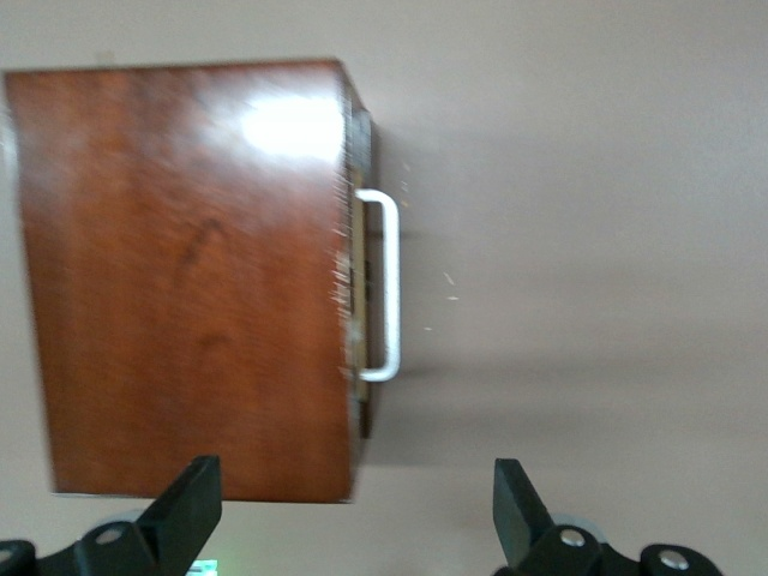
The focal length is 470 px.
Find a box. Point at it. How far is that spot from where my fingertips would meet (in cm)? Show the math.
Where the fingertips would meet: at (358, 469), depth ≈ 16.4 cm
Box: at (180, 276), depth ≈ 35.8 cm
Ahead = object depth - fingertip depth = 35.8 - 16.4 = 19.4 cm
Right of the fingertips ≈ -15.0 cm
Down from the fingertips ≈ -7.5 cm
Distance = sqrt(ahead^2 + right^2 + down^2) = sqrt(19.4^2 + (-15.0)^2 + (-7.5)^2) = 25.6 cm
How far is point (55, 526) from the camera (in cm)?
63.9
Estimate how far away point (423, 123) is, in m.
0.531
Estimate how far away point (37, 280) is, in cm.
36.7
